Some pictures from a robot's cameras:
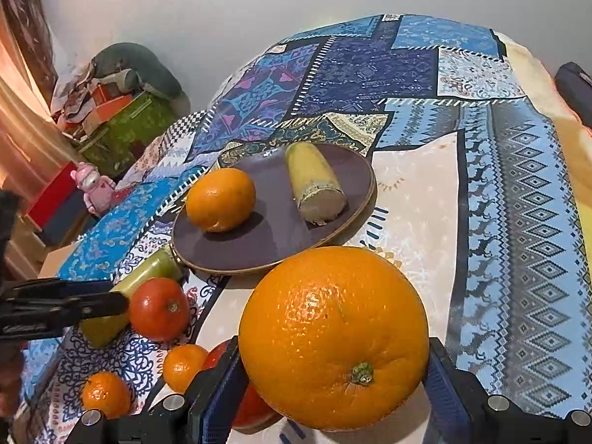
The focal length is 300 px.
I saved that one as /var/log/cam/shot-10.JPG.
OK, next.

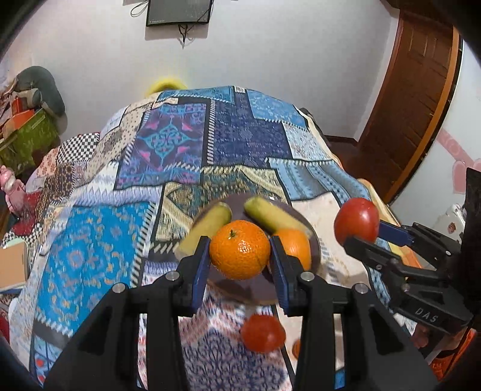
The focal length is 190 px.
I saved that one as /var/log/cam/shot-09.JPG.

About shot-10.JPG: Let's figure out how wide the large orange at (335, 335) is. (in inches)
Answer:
2.6
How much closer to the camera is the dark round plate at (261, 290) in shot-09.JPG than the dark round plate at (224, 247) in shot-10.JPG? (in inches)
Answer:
1.6
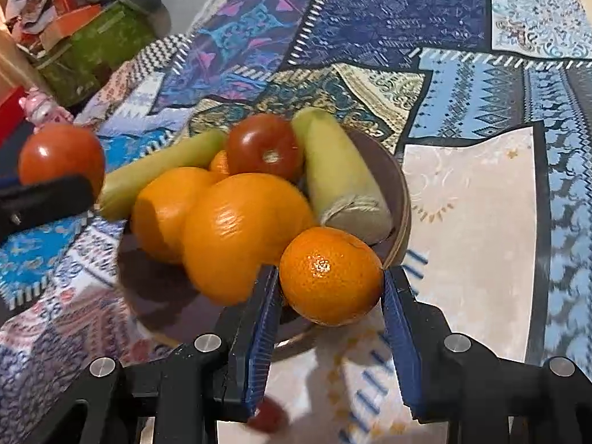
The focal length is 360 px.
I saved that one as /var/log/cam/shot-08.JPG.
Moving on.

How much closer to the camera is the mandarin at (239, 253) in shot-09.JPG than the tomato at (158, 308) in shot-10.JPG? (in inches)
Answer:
3.3
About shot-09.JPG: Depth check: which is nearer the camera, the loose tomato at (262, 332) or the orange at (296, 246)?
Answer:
loose tomato
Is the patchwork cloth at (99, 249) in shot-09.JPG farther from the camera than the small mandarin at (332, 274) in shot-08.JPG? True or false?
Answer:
true
